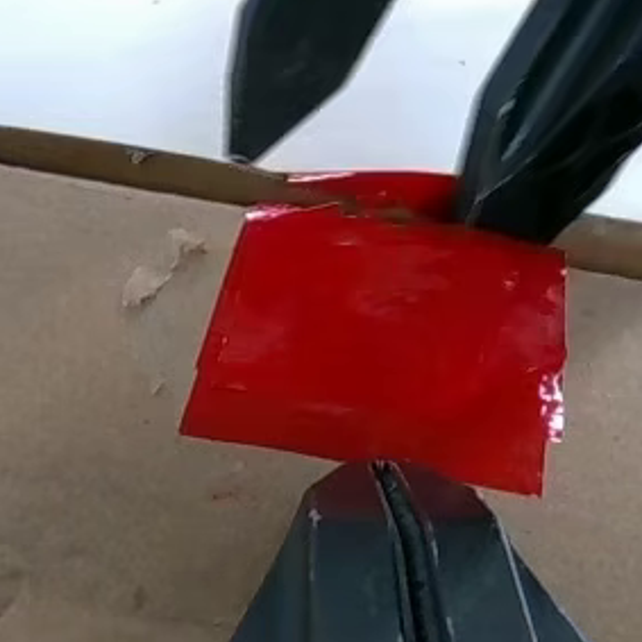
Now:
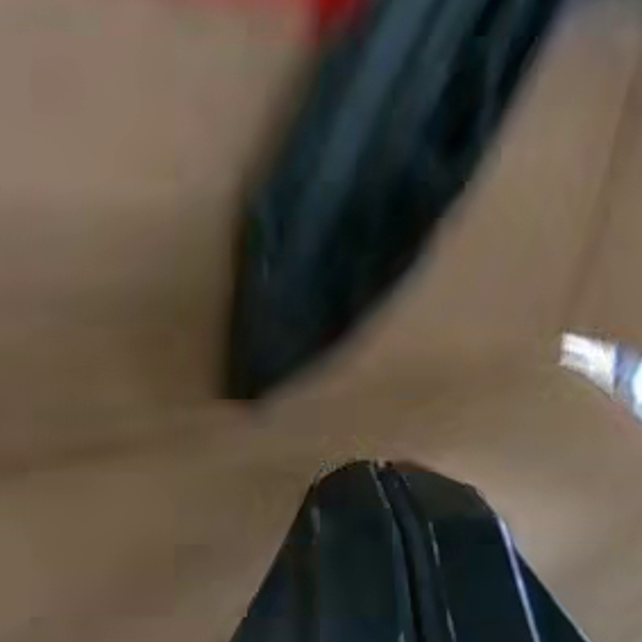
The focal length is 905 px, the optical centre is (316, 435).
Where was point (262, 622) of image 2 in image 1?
on the gripper
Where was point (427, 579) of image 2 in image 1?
on the gripper
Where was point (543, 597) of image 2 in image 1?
on the gripper
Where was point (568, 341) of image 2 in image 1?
out of view
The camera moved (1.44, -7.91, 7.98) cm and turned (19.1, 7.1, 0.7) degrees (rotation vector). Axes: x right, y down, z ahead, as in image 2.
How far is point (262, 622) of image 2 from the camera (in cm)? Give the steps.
Same point in image 1: it moves with the camera, so can't triangulate
Depth by eye: about 7.0 cm
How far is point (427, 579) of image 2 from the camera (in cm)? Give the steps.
Same point in image 1: it moves with the camera, so can't triangulate
Depth by eye: about 7.0 cm
